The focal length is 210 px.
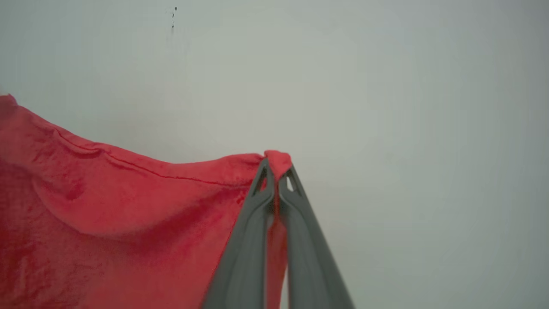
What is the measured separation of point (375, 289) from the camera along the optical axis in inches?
15.59

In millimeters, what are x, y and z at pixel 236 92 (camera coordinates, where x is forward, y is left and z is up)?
(431, 74, 121)

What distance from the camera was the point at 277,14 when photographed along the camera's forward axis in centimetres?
41.0

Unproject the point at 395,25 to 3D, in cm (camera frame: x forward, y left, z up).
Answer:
(37.1, -22.3, 22.8)

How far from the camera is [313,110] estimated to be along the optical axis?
1.316 feet

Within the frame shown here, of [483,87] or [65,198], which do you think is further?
[483,87]

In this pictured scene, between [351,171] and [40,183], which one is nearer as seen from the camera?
[40,183]

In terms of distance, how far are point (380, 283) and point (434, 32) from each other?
18.76 inches

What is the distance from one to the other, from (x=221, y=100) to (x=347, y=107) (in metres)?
0.253

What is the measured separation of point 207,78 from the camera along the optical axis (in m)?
0.444

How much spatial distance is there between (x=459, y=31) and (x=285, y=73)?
315mm

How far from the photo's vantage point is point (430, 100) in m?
0.350

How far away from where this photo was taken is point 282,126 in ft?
1.358

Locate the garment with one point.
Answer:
[129,201]

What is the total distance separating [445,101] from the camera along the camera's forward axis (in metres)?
0.346

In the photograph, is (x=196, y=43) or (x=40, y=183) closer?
(x=40, y=183)

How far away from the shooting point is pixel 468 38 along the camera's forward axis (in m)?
0.348

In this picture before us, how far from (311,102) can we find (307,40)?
0.386 feet
